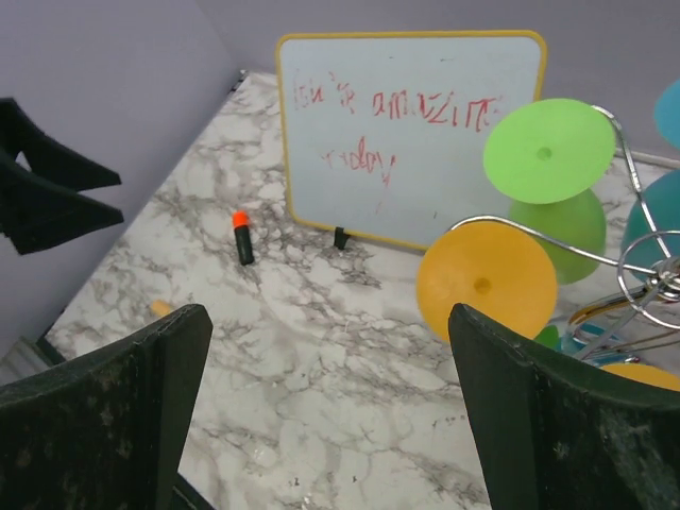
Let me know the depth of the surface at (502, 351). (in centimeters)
About 9.7 centimeters.

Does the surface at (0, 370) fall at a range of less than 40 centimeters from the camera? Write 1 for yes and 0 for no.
0

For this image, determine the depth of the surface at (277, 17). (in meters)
About 0.762 meters.

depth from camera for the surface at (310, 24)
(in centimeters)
About 73.1 centimeters.

